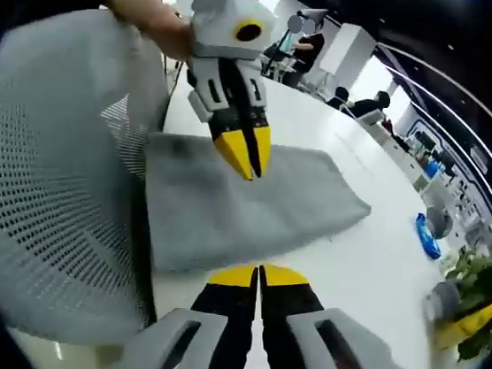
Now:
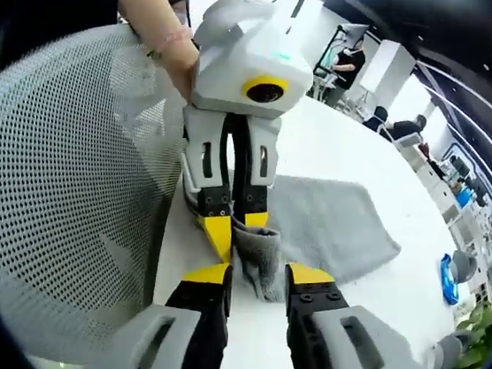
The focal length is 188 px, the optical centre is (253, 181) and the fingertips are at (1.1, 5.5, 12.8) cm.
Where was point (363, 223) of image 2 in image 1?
[329, 185]
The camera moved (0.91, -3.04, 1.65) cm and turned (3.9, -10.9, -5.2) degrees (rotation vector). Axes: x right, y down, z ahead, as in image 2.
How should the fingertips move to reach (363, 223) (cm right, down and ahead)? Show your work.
Match in image 1: (329, 185)
Lens distortion: too large to triangulate
Depth by eye ≈ 30.1 cm
Right of the camera ≈ 20.6 cm
Down from the camera ≈ 7.9 cm
From the fingertips = (right, down, depth) - fingertips = (20.6, 7.9, 30.1) - (1.1, 5.5, 12.8) = (19.5, 2.4, 17.3) cm
Between the fingers? no
